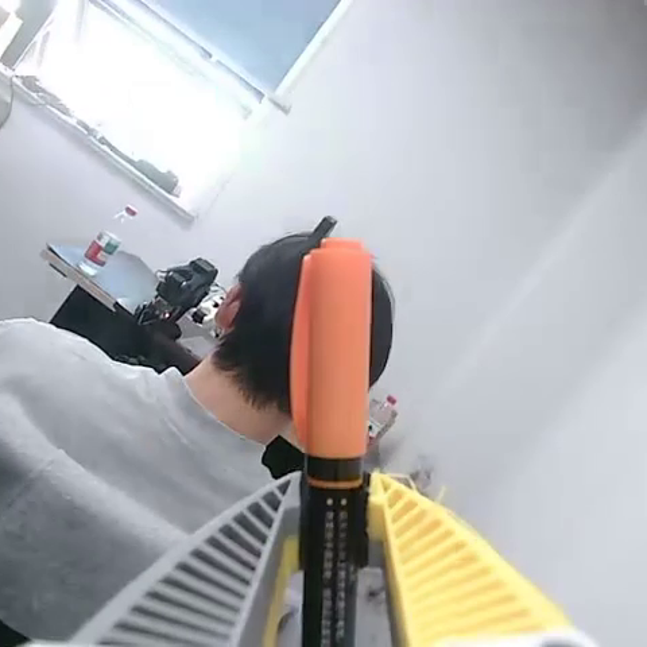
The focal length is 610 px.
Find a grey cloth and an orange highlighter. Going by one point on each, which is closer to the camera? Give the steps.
Grey cloth: pixel (82, 461), depth ≈ 57.1 cm
Orange highlighter: pixel (334, 293), depth ≈ 11.4 cm
Comparison: 11.4 < 57.1
Closer: orange highlighter
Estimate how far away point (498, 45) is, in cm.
195.0
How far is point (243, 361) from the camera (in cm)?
62.9
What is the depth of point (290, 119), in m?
1.96
